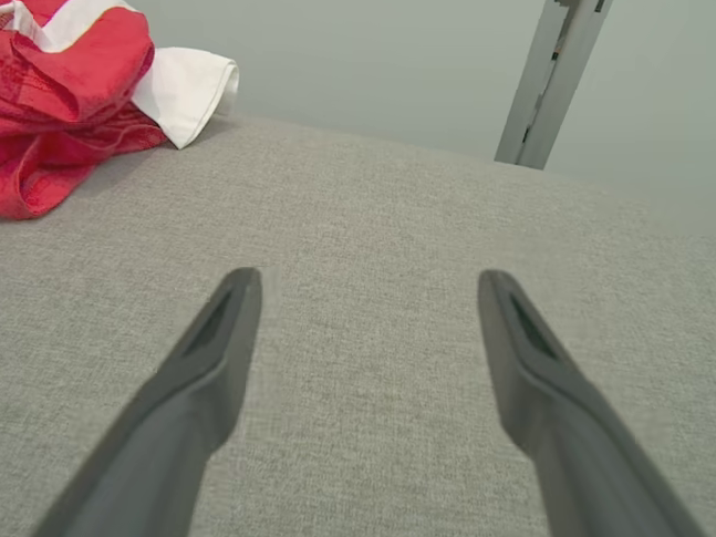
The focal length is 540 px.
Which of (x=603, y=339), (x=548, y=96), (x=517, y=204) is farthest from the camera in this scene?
(x=548, y=96)

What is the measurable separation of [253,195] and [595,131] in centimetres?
59.0

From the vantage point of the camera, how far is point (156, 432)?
0.071 meters

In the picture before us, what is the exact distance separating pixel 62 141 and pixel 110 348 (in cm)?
15.5

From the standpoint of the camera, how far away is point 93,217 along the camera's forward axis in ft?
0.978

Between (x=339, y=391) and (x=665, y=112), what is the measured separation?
70.9cm

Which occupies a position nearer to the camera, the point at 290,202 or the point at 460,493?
the point at 460,493

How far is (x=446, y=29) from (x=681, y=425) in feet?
1.895

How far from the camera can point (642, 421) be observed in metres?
0.243

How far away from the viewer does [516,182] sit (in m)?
0.439

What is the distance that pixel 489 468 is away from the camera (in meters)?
0.213

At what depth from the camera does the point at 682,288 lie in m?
0.333

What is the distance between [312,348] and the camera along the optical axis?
0.805ft

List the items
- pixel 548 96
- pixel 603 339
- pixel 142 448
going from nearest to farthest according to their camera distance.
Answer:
pixel 142 448 → pixel 603 339 → pixel 548 96

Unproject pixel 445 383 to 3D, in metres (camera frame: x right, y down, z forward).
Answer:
(0.039, 0.051, 0.242)

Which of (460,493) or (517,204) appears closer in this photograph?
(460,493)

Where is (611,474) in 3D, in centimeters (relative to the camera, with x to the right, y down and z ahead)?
(3.1, 2.5, 6.5)

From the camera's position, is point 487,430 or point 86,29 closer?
point 487,430

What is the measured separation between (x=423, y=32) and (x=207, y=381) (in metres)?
0.692

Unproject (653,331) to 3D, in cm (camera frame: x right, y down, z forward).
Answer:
(16.0, 3.4, 29.3)

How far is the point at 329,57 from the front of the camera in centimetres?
70.6

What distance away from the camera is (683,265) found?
0.357 m

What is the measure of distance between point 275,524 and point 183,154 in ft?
0.890
